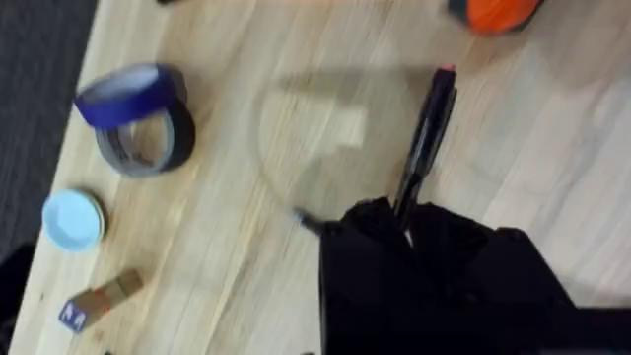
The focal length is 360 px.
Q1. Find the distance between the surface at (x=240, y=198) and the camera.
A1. 430 millimetres

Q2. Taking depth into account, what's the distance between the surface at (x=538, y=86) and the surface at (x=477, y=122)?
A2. 66 millimetres

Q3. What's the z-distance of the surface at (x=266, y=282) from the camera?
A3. 441 millimetres

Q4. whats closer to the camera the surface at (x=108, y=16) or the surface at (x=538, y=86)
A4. the surface at (x=538, y=86)

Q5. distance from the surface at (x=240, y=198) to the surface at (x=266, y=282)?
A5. 108 millimetres

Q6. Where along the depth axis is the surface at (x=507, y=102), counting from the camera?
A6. 368 millimetres

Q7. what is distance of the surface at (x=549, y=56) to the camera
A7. 355 millimetres

